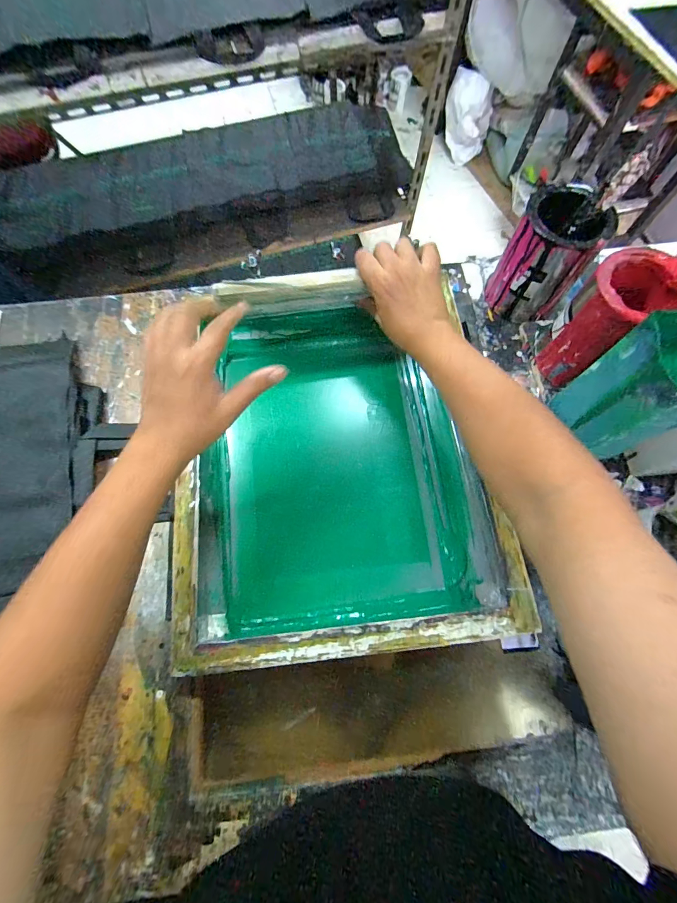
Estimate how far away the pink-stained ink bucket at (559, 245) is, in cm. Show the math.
Endpoints: (592, 190), (490, 316)
Real size: about 22.5 cm
Apparent size = sqrt((592 - 490)^2 + (316 - 190)^2) = 162 px
Focal length: about 360 px
Distance = focal length * real size / apparent size = 360 * 22.5 / 162 = 50.0 cm
